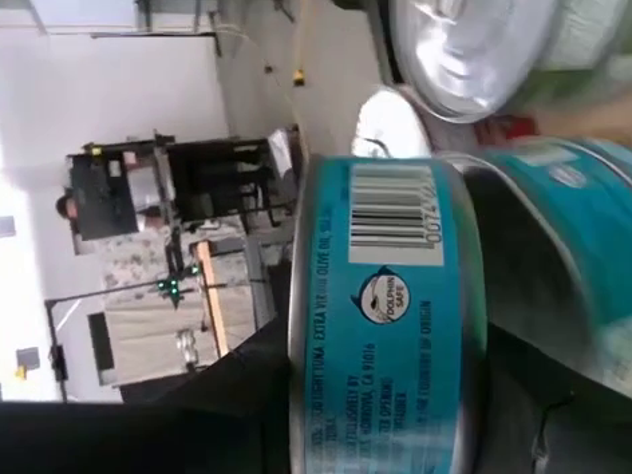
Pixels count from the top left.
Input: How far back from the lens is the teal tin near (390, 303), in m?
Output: ~0.07 m
